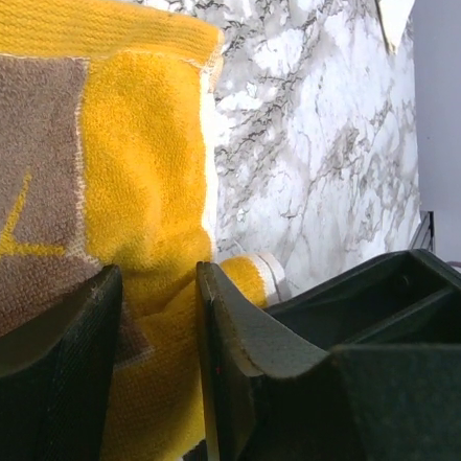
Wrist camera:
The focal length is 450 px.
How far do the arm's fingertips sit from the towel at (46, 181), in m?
~0.048 metres
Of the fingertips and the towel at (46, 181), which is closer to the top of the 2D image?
the towel at (46, 181)
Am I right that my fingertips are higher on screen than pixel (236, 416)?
yes
